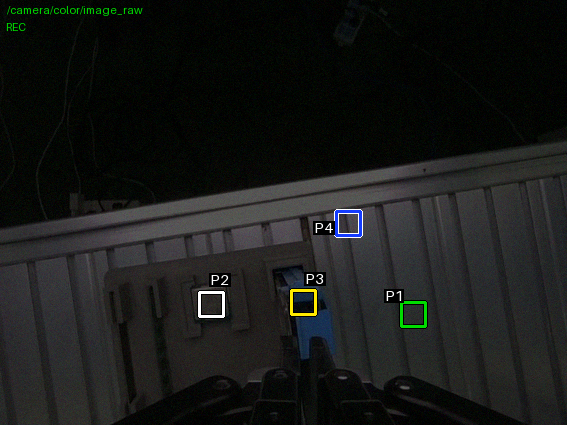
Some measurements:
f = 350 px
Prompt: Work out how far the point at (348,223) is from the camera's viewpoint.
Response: 14.3 in.

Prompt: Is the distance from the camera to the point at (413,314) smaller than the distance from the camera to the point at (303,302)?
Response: Nope.

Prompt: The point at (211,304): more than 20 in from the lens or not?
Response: Nope.

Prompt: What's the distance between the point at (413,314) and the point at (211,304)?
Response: 8.2 in.

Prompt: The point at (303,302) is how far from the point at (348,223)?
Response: 6.7 in.

